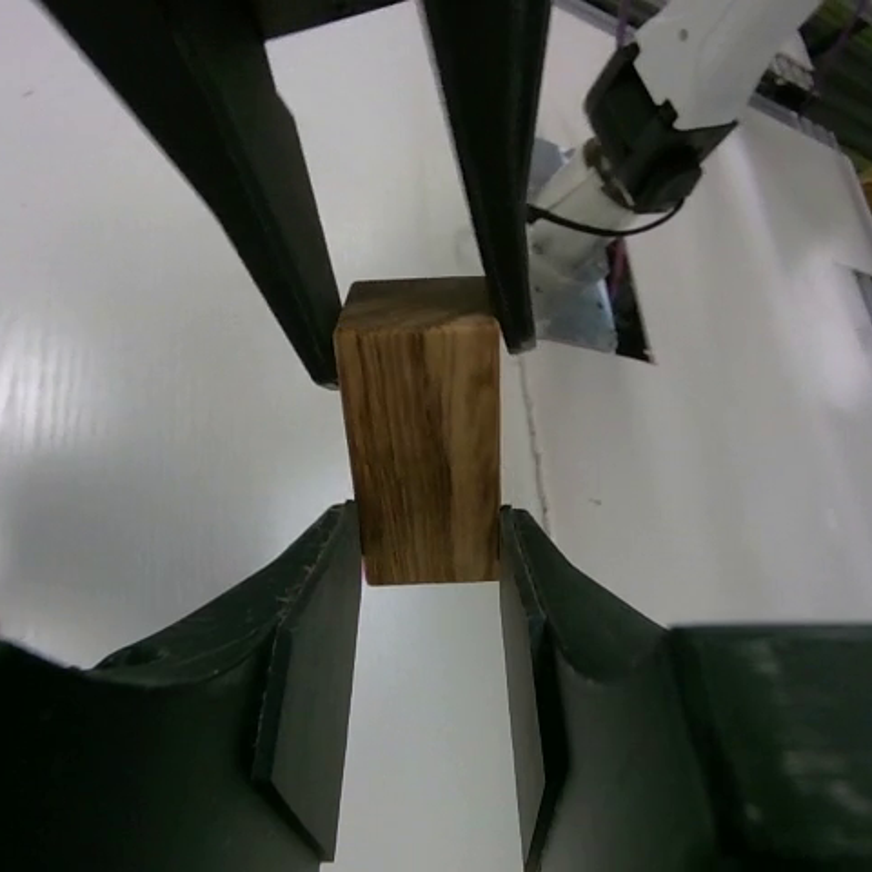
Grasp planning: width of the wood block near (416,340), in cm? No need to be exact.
around 3 cm

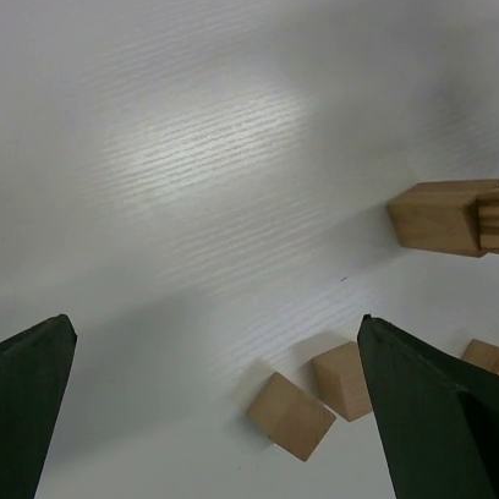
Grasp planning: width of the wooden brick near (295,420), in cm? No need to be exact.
around 4 cm

